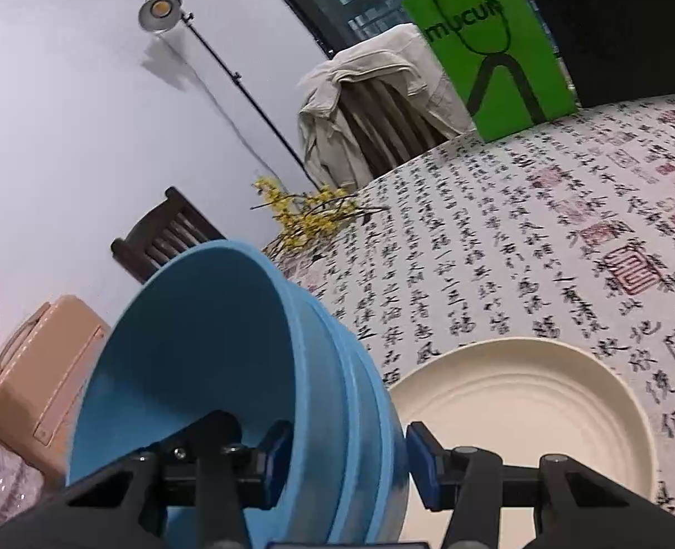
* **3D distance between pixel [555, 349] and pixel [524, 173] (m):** 0.35
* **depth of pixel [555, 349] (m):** 0.22
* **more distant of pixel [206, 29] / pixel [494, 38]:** pixel [206, 29]
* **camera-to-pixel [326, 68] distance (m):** 1.28
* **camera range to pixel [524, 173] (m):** 0.50
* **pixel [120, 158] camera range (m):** 1.25
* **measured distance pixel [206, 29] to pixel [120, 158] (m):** 0.86
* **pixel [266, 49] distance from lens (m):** 1.77
